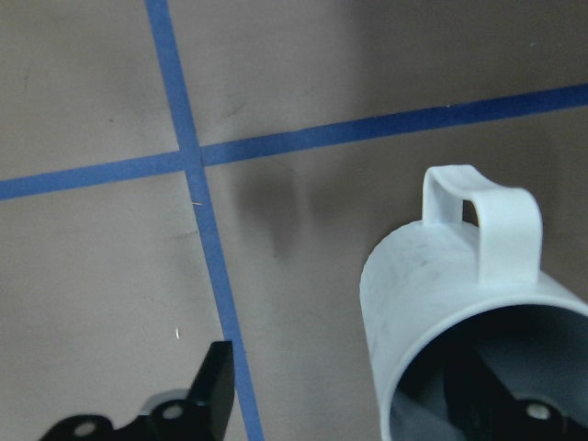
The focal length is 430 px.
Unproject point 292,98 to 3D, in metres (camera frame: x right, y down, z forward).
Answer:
(-0.004, -0.057, 0.202)

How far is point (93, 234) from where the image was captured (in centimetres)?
22.7

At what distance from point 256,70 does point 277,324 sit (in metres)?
0.136

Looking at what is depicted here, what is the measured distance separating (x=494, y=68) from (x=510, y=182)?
5.5cm

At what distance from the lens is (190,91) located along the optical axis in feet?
0.663

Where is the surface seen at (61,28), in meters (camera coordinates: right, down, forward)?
(-0.109, -0.087, 0.194)

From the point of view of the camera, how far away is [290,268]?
0.757 ft

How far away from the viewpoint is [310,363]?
25.0 centimetres

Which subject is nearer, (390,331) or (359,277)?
(390,331)

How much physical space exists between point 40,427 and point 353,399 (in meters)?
0.199

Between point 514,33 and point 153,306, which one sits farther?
point 153,306

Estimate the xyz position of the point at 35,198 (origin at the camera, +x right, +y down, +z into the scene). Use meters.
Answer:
(-0.138, -0.011, 0.221)

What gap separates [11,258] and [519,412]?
24.9cm

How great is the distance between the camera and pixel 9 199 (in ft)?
0.728

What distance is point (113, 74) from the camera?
0.200 metres

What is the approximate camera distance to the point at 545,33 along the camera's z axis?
0.189m

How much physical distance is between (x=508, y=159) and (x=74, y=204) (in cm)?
21.9

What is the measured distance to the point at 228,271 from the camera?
0.232m

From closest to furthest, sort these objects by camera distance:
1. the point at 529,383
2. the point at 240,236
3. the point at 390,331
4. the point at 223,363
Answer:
the point at 223,363
the point at 390,331
the point at 529,383
the point at 240,236

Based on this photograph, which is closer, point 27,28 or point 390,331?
point 390,331

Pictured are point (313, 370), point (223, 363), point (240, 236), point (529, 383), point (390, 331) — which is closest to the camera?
point (223, 363)

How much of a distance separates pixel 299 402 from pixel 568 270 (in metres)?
0.168

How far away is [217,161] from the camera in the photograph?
0.212m
